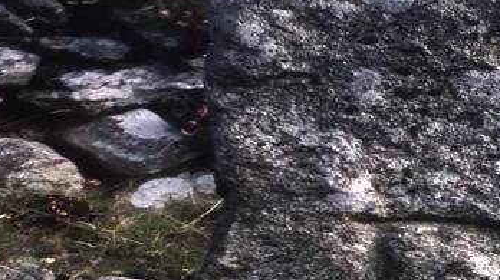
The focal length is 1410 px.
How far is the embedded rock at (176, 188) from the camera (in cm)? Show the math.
Endpoints: (126, 197), (215, 187)
True size ≈ 37.2 cm
Apparent size = √((215 - 126)² + (197 - 187)²) = 90 px
Distance = focal length × true size / apparent size = 1410 × 37.2 / 90 = 582.8 cm
